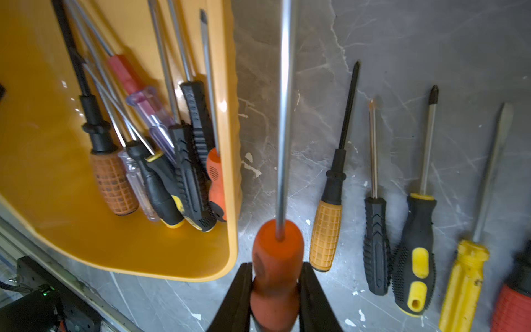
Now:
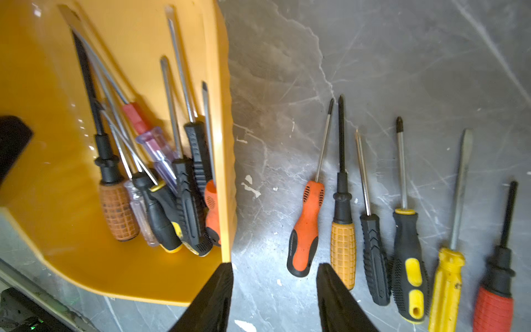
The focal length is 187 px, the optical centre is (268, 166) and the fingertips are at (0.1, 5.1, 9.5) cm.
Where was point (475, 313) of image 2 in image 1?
[495, 313]
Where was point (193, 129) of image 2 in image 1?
[191, 88]
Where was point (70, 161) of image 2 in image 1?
[56, 126]
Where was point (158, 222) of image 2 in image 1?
[157, 196]
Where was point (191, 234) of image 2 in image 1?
[193, 208]
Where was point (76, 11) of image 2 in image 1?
out of view
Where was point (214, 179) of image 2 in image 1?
[217, 147]
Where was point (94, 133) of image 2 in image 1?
[79, 94]
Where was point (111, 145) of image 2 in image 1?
[100, 109]
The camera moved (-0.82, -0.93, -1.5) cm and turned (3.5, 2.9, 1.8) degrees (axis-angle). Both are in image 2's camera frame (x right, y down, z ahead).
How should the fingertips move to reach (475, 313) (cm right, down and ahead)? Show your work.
In image 1: (495, 313)
Lens distortion: small, but non-square pixels can throw off triangulation
Depth by eye ≈ 15.3 cm
Right of the camera ≈ 17.0 cm
Down from the camera ≈ 11.3 cm
Offset = (right, down, depth) - fingertips = (17.0, 11.3, 15.3) - (0.1, 5.1, 9.5) = (16.9, 6.2, 5.8) cm
Is that point where the fingertips would close? no
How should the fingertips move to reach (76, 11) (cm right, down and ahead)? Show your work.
In image 1: out of view, so can't triangulate
Depth by eye ≈ 14.5 cm
Right of the camera ≈ -15.0 cm
Down from the camera ≈ -11.2 cm
Offset = (right, down, depth) - fingertips = (-15.0, -11.2, 14.5) - (0.1, 5.1, 9.5) = (-15.1, -16.3, 5.0) cm
Is that point where the fingertips would close? no
